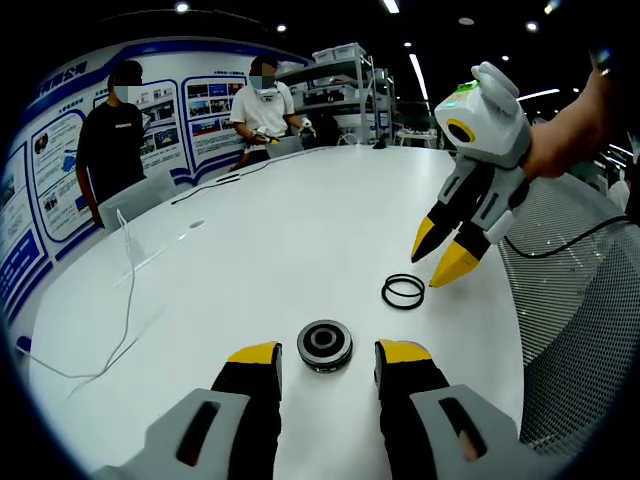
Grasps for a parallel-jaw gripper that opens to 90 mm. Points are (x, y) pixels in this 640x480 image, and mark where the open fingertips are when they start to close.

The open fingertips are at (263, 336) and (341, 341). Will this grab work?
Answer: No

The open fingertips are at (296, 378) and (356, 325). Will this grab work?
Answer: Yes

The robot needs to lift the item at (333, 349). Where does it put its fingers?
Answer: [[287, 354], [363, 340]]

